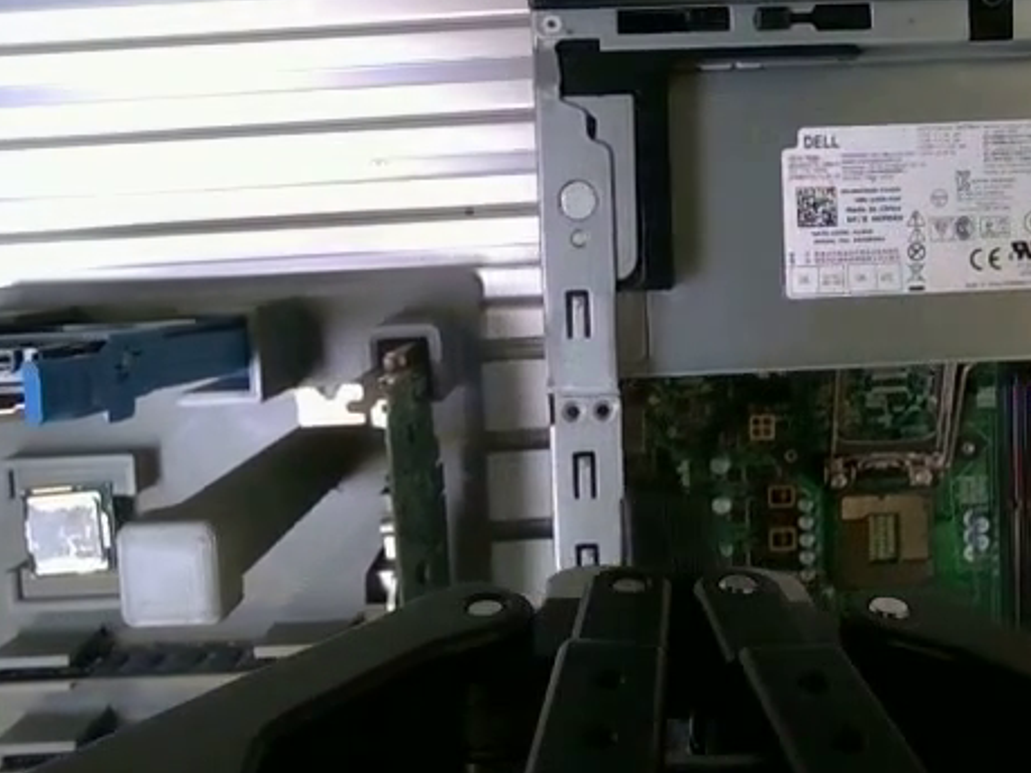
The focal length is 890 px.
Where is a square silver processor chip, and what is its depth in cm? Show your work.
Pixel: (68, 517)
Opposite edges: (67, 489), (71, 574)
Size in the image = sqrt((71 - 67)**2 + (574 - 489)**2) = 85 px
Real size ~ 3.5 cm
Depth = focal length * real size / size in the image = 890 * 3.5 / 85 = 36.6 cm
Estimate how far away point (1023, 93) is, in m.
0.222
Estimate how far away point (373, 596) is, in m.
0.308
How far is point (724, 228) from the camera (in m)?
0.222
